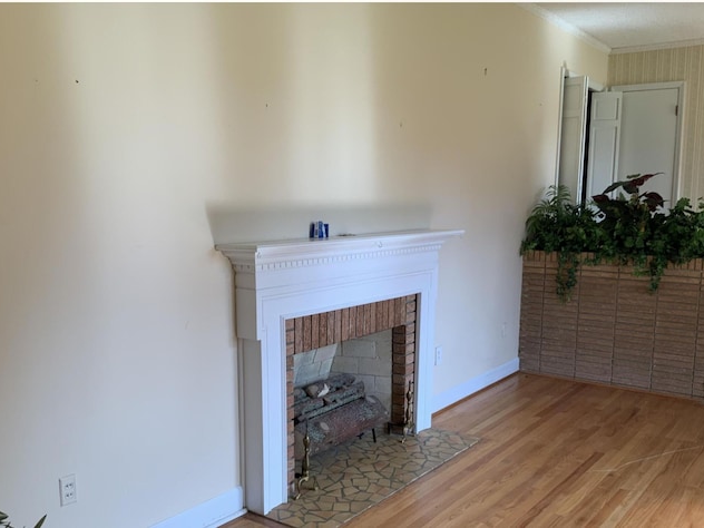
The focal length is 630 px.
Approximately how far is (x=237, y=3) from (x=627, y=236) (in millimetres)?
3051

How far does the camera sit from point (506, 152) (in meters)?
4.28

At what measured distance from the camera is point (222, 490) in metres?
2.57

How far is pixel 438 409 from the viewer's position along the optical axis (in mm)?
3903

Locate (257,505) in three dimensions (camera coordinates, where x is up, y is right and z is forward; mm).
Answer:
(-1005, -392, 2622)

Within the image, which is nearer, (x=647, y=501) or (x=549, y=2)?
(x=647, y=501)

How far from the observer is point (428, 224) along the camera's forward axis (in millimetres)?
3642

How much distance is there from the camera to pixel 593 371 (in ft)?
14.9

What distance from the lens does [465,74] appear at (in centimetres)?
380

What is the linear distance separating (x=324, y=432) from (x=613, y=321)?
2459mm

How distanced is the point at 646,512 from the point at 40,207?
8.61ft

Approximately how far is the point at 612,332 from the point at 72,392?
12.0 ft

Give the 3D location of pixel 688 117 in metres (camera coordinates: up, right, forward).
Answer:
(1.29, 2.97, 5.53)

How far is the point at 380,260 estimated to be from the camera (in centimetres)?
307

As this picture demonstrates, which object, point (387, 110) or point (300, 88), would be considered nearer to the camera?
point (300, 88)

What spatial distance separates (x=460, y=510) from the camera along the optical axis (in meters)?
2.67

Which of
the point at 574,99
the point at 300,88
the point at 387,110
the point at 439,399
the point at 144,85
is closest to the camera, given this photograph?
the point at 144,85

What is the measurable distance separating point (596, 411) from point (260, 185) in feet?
8.75

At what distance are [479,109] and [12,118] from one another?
9.34 ft

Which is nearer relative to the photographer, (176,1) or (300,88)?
(176,1)

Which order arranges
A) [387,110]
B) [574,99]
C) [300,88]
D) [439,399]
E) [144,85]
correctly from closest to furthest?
1. [144,85]
2. [300,88]
3. [387,110]
4. [439,399]
5. [574,99]

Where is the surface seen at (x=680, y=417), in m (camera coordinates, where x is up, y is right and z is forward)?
(-0.94, 2.02, 3.87)

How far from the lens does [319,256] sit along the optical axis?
2699 mm
